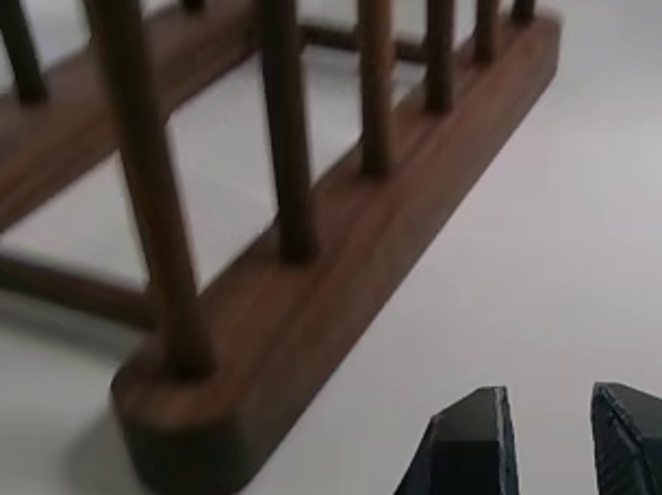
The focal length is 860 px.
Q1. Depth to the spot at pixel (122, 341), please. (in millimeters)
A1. About 187 mm.

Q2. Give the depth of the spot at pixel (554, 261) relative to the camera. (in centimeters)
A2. About 20.4 cm.

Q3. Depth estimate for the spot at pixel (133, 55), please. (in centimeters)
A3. About 11.8 cm.

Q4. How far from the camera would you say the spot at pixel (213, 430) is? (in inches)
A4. About 5.6 in.

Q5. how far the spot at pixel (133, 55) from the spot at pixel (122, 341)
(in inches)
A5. About 3.3 in.

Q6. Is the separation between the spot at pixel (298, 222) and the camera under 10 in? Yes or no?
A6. Yes.

